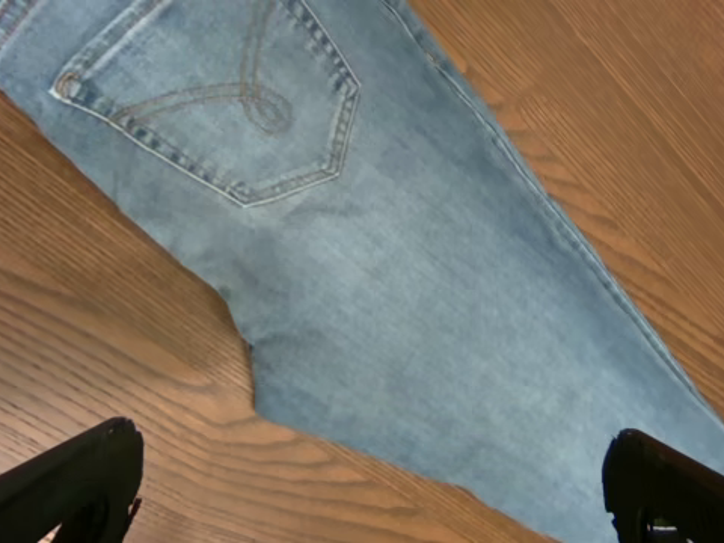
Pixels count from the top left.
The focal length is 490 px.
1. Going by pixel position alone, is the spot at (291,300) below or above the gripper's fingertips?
Above
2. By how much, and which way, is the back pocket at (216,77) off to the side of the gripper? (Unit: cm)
Left 9.9 cm
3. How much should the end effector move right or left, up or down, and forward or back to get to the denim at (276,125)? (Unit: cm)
Left 6.5 cm, up 2.0 cm and forward 25.3 cm
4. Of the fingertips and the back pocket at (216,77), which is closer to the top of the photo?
The back pocket at (216,77)
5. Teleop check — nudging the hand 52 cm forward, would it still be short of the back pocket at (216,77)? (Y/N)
N
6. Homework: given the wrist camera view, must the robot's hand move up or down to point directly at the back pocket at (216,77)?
Up
